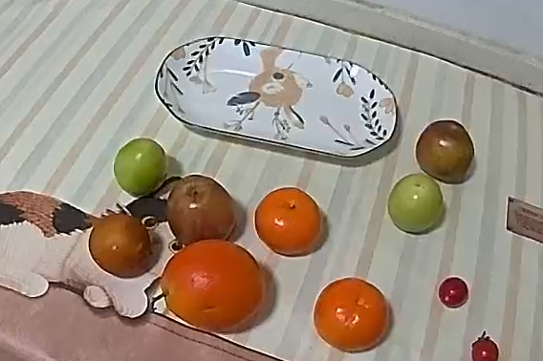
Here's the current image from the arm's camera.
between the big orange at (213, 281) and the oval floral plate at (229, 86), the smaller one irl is the big orange.
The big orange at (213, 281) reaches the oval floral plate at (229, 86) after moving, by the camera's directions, 2.8 centimetres to the right, 20.6 centimetres up and 20.6 centimetres forward.
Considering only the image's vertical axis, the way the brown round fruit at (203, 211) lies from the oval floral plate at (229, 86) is down.
